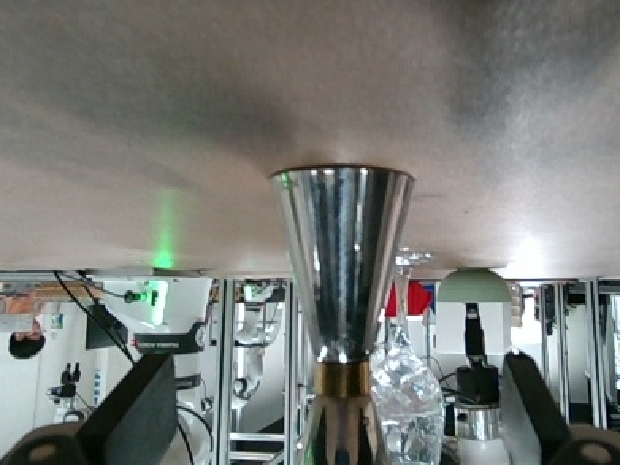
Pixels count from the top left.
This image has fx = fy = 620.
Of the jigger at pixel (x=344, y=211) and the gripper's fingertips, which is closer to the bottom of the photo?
the gripper's fingertips

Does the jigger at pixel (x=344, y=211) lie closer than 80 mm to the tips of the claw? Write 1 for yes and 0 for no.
1

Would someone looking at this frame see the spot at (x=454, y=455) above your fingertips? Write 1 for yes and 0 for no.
0

